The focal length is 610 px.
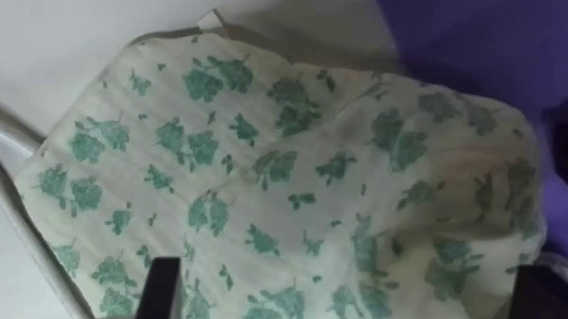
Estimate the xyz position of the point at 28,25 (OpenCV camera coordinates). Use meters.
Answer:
(-0.107, -0.056, 0.256)

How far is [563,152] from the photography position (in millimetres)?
250

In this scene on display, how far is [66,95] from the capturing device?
0.854 ft

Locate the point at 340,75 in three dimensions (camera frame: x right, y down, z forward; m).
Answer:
(0.022, -0.033, 0.249)

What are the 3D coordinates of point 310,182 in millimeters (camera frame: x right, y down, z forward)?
(9, 8, 225)

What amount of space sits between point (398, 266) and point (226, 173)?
3.59 inches

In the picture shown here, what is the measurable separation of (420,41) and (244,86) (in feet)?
0.240

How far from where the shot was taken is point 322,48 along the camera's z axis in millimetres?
257

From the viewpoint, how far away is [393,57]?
0.846 feet

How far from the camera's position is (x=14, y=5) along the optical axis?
0.837 ft

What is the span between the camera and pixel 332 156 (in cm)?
22.3

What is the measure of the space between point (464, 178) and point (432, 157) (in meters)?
0.012

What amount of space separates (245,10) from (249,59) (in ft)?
0.074

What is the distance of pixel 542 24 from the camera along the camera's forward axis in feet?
0.840

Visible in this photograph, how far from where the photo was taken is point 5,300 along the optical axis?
10.77 inches

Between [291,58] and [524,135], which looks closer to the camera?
[524,135]

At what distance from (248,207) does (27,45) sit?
119mm

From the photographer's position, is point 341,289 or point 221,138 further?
point 221,138

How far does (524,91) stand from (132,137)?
0.160 meters

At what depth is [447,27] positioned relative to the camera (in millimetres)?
256

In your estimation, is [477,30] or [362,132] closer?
[362,132]
